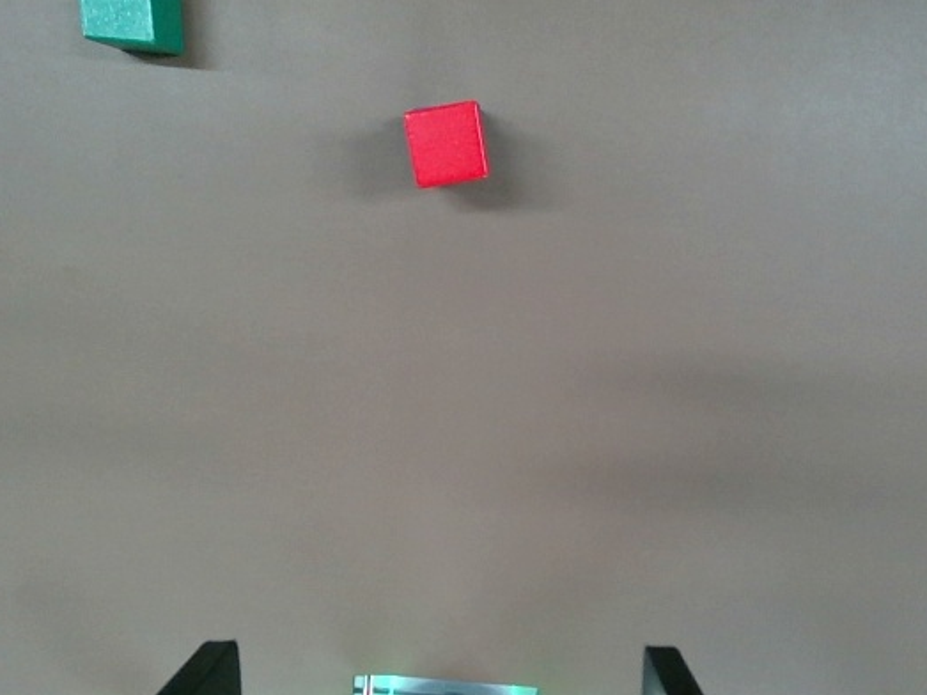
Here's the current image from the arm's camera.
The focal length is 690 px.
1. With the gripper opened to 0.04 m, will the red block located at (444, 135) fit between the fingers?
No
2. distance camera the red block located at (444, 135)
Roughly 0.479 m from the viewpoint.
